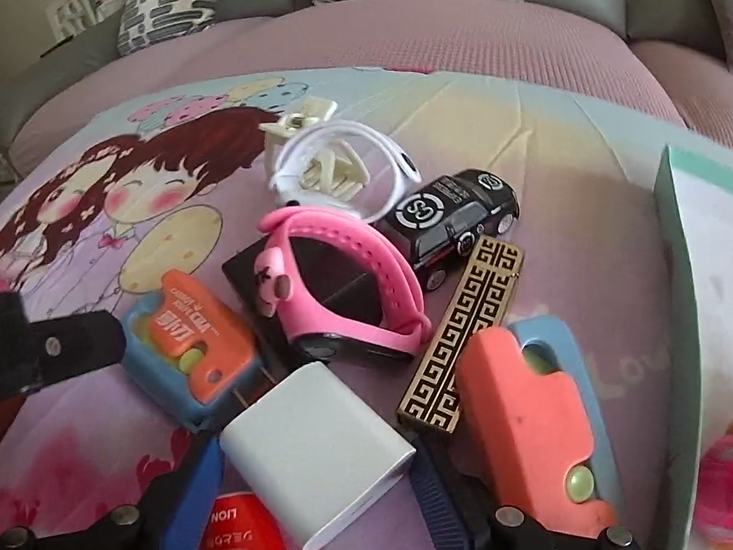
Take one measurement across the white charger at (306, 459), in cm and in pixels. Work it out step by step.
True size ~ 3.9 cm
Opposite edges: (261, 499), (368, 406)
Size in the image = sqrt((368 - 261)**2 + (499 - 406)**2) = 142 px
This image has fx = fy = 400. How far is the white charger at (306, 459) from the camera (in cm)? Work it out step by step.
Depth = focal length * true size / size in the image = 400 * 3.9 / 142 = 11.0 cm
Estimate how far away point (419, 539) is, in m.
0.103
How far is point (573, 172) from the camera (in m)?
0.166
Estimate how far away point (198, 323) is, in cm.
14.5
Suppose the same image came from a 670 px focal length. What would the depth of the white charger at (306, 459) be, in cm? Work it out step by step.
Depth = focal length * true size / size in the image = 670 * 3.9 / 142 = 18.4 cm
